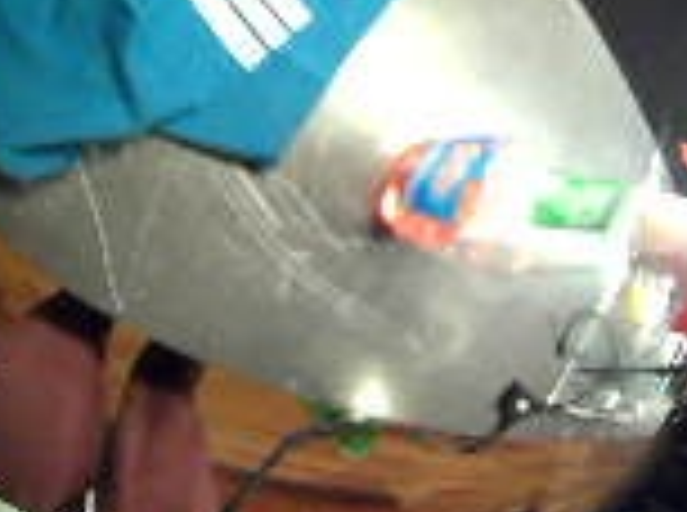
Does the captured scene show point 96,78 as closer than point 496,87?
Yes

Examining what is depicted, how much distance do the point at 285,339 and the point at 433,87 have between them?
0.273 m

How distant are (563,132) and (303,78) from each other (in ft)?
1.105

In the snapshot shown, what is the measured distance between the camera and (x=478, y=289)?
396 mm

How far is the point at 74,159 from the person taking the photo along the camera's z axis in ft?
0.735

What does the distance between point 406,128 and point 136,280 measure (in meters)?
0.271

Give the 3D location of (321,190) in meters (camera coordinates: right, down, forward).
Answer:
(-0.019, -0.054, 0.305)

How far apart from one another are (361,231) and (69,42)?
0.288 meters

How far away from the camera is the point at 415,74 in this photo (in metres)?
0.309

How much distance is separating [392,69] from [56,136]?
0.291 m

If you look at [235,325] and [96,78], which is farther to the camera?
[235,325]

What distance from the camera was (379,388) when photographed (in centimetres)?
38.7

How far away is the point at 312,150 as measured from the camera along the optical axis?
0.301 m

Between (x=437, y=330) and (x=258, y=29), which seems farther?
(x=437, y=330)

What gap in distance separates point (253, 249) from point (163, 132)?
12.0cm

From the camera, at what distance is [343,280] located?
335mm

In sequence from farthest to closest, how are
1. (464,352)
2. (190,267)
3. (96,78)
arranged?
(464,352), (190,267), (96,78)

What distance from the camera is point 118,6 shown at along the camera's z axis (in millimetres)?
188

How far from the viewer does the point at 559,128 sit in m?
0.388

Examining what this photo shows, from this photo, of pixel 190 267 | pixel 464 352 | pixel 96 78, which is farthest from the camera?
pixel 464 352

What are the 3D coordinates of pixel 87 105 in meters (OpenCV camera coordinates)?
(-0.191, -0.096, 0.212)

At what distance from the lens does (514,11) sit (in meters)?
0.330

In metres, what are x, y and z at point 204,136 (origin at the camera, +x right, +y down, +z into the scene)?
(-0.108, -0.086, 0.259)
